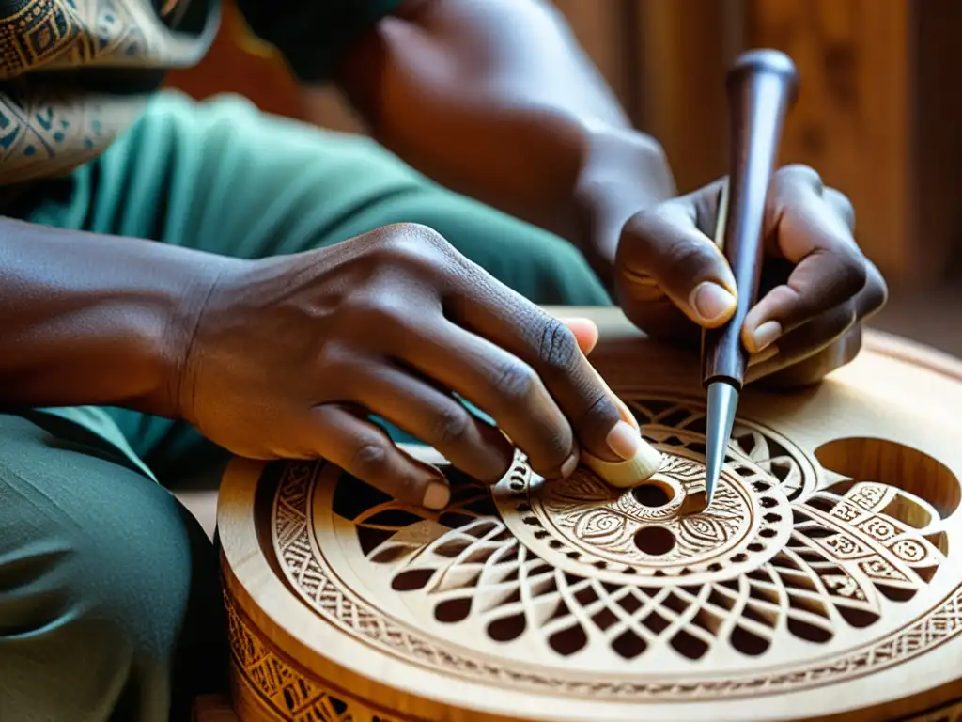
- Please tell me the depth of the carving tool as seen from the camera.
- 72.5 cm
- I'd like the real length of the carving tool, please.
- 19.5 cm
